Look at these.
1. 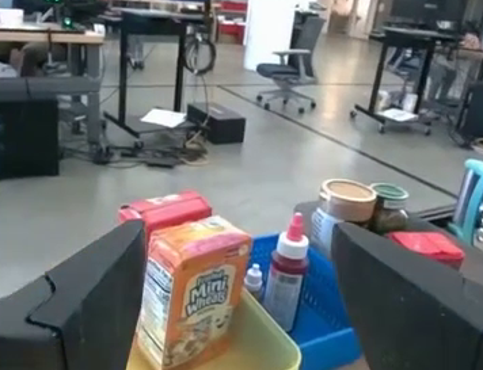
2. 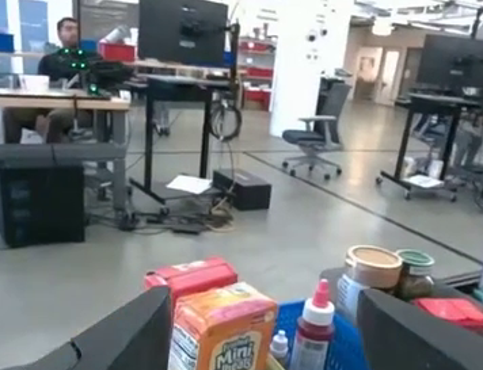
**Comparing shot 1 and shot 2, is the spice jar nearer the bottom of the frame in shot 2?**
yes

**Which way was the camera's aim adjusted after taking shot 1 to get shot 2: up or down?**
up

